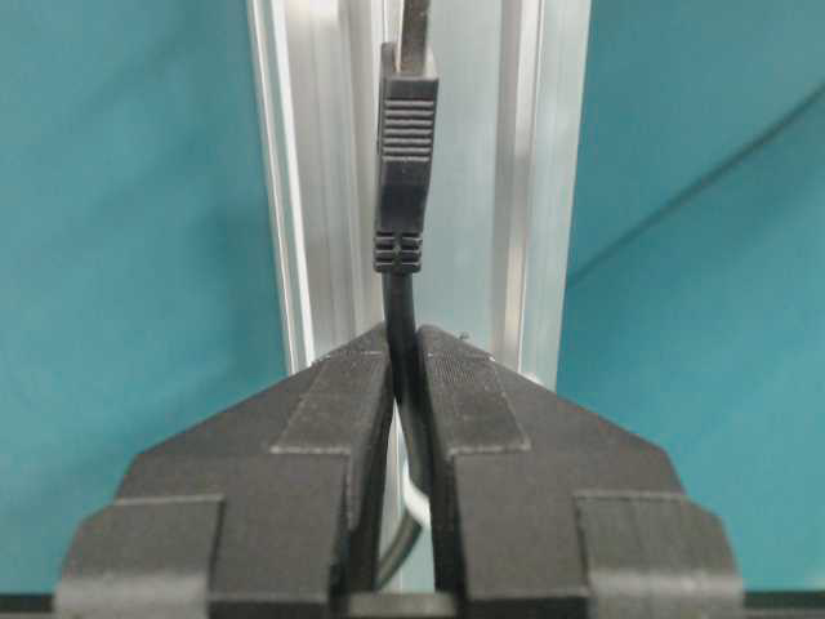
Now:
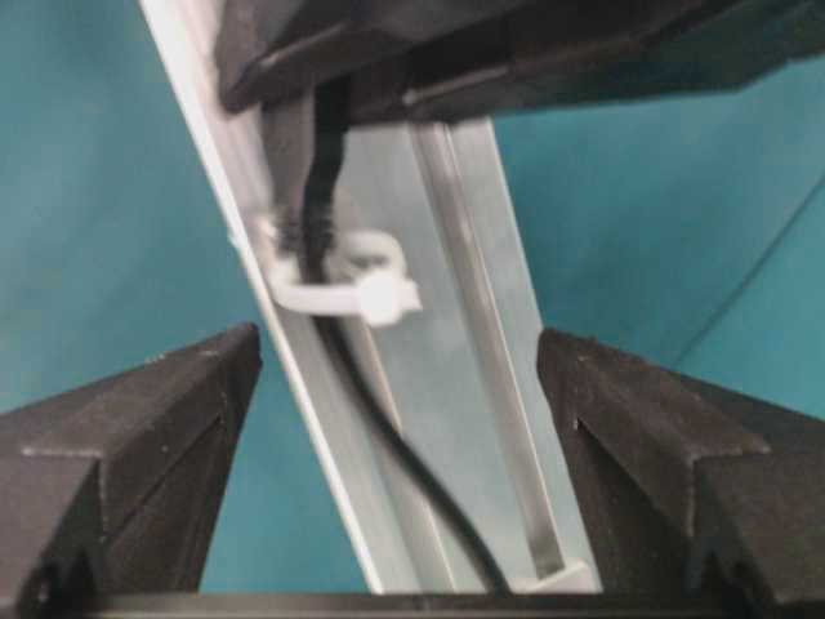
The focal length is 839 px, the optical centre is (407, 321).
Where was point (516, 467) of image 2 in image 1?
[506, 277]
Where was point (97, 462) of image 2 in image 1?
on the gripper
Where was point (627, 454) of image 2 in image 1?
on the gripper
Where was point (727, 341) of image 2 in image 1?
[747, 207]
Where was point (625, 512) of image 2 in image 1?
on the gripper
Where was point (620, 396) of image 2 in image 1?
on the gripper
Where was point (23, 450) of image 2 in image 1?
on the gripper
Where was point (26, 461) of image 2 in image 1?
on the gripper
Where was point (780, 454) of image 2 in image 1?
on the gripper
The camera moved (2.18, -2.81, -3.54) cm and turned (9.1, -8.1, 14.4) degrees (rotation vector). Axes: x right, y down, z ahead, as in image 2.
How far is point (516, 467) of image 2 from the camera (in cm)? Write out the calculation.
Match in image 1: (506, 277)
Lens distortion: small
With the camera's turn undone = (506, 277) rotated by (-9.1, 8.1, -14.4) degrees = (631, 371)
Shift in x = 631 - 516 = 115 px
Pixels from centre = 631 - 407 = 224 px
Depth = (focal length · move right - pixels from centre · move ahead) / shift = (839 · 2.18 - 224 · (-3.54)) / 115 = (1829.02 - (-792.96)) / 115 = 2621.98 / 115 = 22.8 cm
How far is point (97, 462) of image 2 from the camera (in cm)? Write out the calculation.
Match in image 1: it moves with the camera, so can't triangulate
Depth ≈ 8.7 cm
